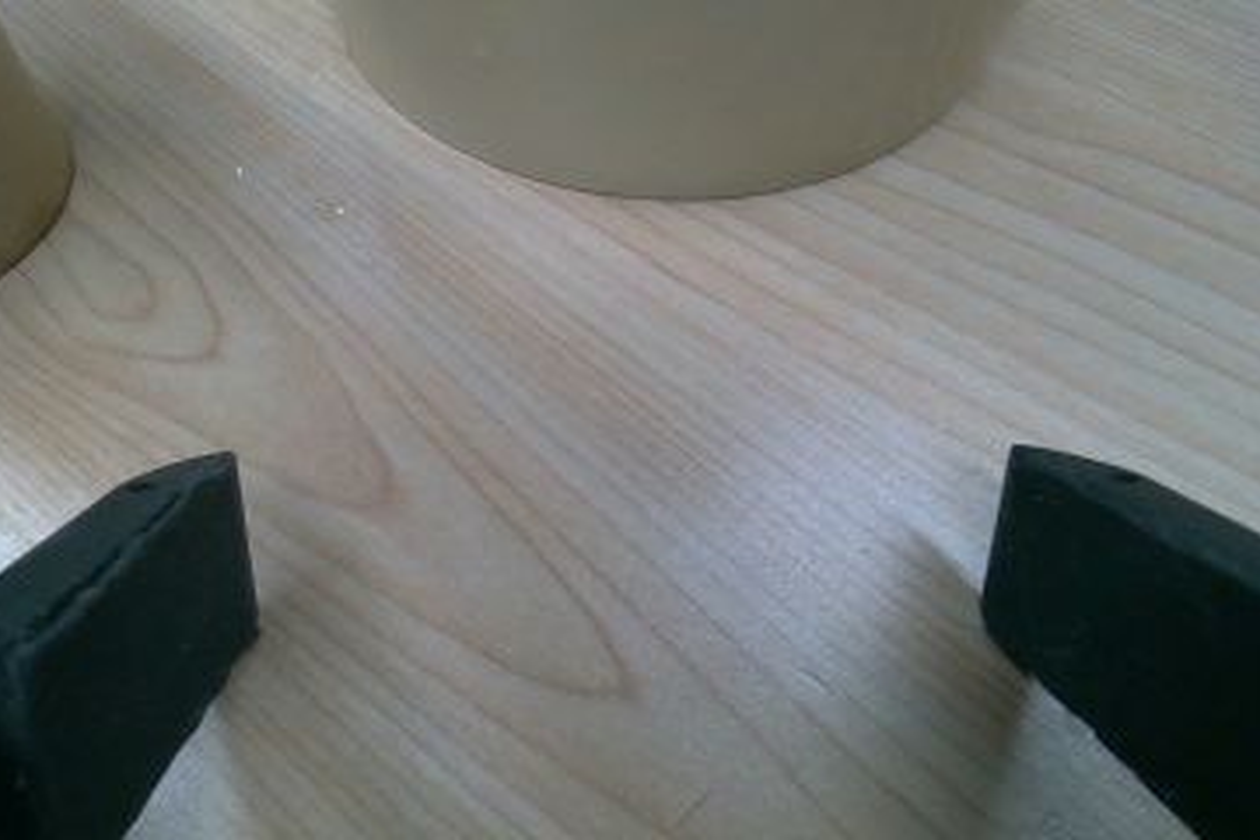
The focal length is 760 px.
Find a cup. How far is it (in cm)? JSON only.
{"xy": [628, 96], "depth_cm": 11.0}
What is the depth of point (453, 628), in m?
0.095
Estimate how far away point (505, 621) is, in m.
0.096
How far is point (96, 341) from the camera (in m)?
0.114
